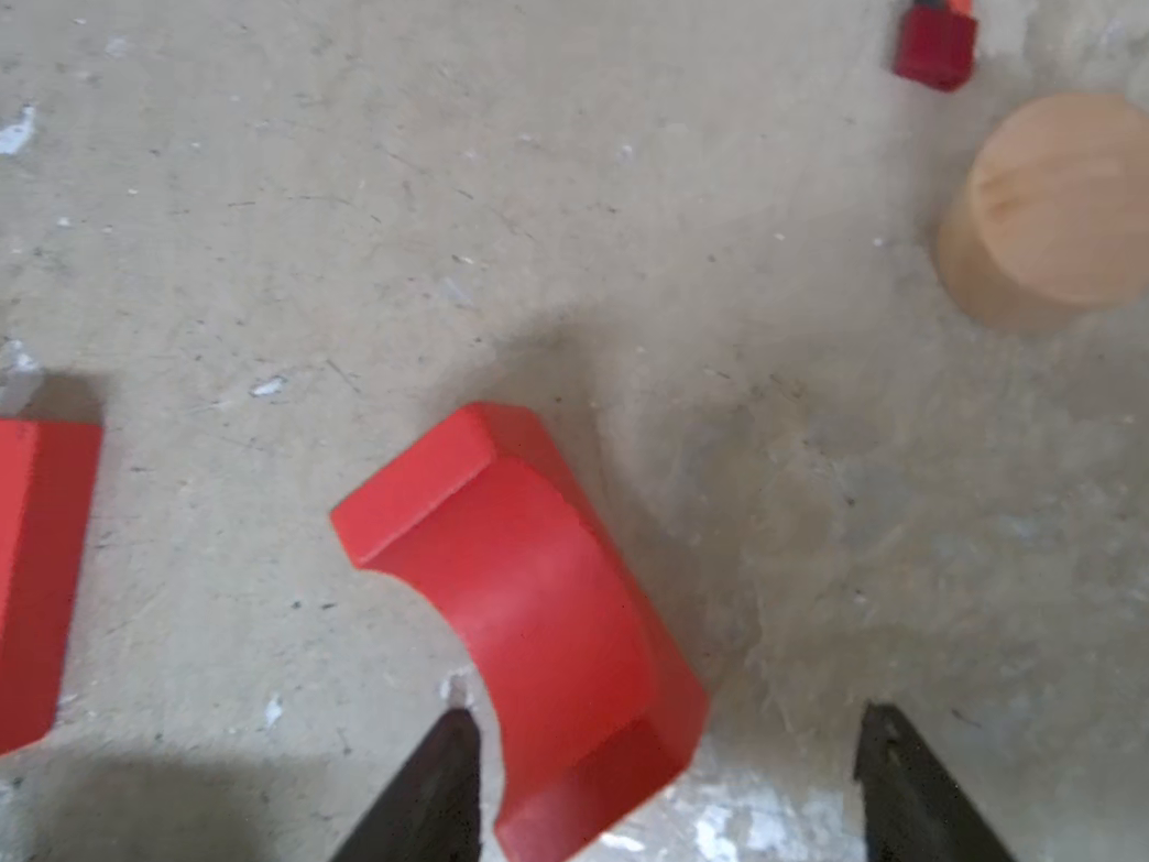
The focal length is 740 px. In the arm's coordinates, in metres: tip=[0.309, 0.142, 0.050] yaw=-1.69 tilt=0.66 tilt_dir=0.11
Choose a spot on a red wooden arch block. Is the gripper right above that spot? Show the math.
Red wooden arch block: pixel (536, 623)
Going straight down, the gripper lands at: (683, 700)
Gap right in the picture ≈ -0.025 m
Gap up in the picture ≈ 0.010 m
Picture right, in the arm's axes = (cos(yaw), sin(yaw)) = (cos(-1.69), sin(-1.69)) = (-0.119, -0.993)
Picture up, in the arm's axes = (-sin(yaw), cos(yaw)) = (0.993, -0.119)
Move = gap right * picture right + gap up * picture up = -0.025 * (-0.119, -0.993) + 0.010 * (0.993, -0.119) = (0.013, 0.024) m
Goal = tip + move = (0.309, 0.142) + (0.013, 0.024) = (0.322, 0.166) m
Length of the move = sqrt(0.013^2 + 0.024^2) = 0.027 m
Lined up (within 0.02 m)? 0.027 >= 0.02, so no
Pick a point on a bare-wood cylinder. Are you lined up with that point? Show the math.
Bare-wood cylinder: pixel (1063, 211)
Going straight down, the gripper lands at: (683, 700)
Gap right in the picture ≈ 0.057 m
Gap up in the picture ≈ 0.067 m
Picture right, in the arm's axes = (cos(yaw), sin(yaw)) = (cos(-1.69), sin(-1.69)) = (-0.119, -0.993)
Picture up, in the arm's axes = (-sin(yaw), cos(yaw)) = (0.993, -0.119)
Move = gap right * picture right + gap up * picture up = 0.057 * (-0.119, -0.993) + 0.067 * (0.993, -0.119) = (0.060, -0.065) m
Goal = tip + move = (0.309, 0.142) + (0.060, -0.065) = (0.369, 0.077) m
Length of the move = sqrt(0.060^2 + (-0.065)^2) = 0.088 m
Lined up (within 0.02 m)? 0.088 >= 0.02, so no
